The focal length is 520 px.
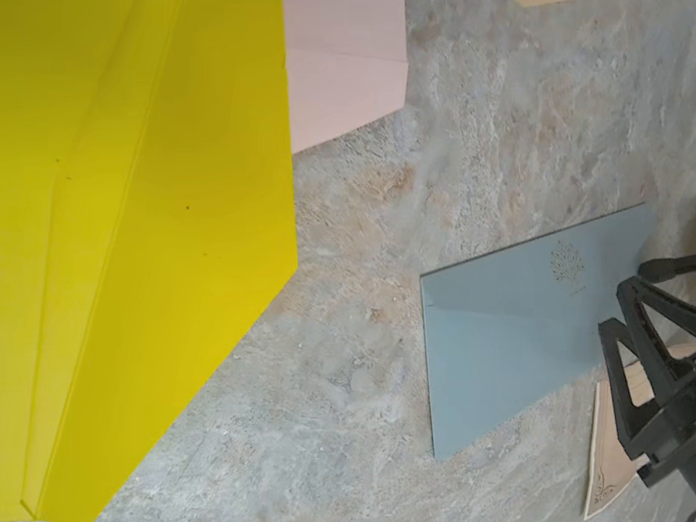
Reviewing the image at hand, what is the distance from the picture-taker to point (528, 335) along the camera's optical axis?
1.056 feet

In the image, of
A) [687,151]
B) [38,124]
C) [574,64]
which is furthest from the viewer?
[687,151]

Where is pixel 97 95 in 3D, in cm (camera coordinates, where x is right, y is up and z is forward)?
(-7.2, 4.5, 18.9)

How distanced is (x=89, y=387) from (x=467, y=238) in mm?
176

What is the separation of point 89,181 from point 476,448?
0.243m

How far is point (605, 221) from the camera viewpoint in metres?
0.339

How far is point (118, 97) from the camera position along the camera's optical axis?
0.628ft

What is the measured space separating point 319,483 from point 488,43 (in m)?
0.220

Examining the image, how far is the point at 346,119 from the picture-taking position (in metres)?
0.230

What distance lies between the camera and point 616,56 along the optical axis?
1.020 feet

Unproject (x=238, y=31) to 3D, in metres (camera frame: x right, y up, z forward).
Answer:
(-0.033, 0.071, 0.199)

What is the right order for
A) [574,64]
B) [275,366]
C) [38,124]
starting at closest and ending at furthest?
[38,124]
[275,366]
[574,64]

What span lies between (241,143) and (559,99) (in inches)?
7.38

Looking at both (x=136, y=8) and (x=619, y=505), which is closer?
(x=136, y=8)

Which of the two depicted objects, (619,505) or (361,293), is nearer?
(361,293)

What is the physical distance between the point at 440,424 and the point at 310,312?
0.363 ft

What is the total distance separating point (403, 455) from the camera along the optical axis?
28.7cm

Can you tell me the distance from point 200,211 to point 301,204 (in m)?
0.042

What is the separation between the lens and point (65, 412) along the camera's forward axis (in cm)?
20.0

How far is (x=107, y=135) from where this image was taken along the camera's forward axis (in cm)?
19.2

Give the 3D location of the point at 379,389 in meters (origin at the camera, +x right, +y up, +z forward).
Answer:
(0.017, -0.063, 0.269)

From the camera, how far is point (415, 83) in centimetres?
24.6

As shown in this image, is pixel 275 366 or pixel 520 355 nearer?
pixel 275 366
